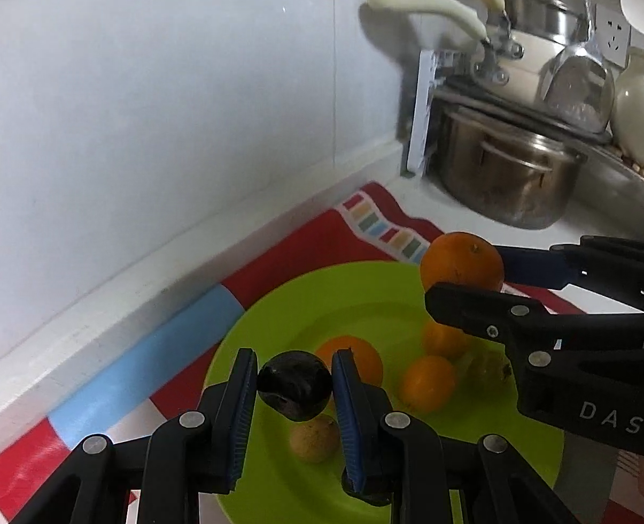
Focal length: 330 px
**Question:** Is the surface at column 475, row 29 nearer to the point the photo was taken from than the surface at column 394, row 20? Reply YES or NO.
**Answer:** YES.

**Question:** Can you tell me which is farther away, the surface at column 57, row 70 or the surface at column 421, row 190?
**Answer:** surface at column 421, row 190

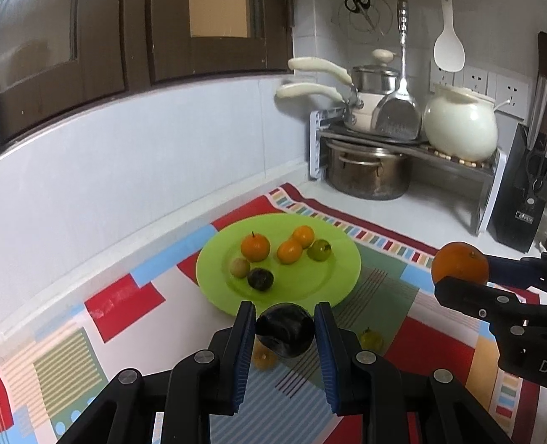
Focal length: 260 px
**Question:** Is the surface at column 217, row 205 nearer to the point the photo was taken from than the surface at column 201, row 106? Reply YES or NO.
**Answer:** NO.

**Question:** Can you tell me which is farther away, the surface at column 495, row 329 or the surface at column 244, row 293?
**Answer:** surface at column 244, row 293

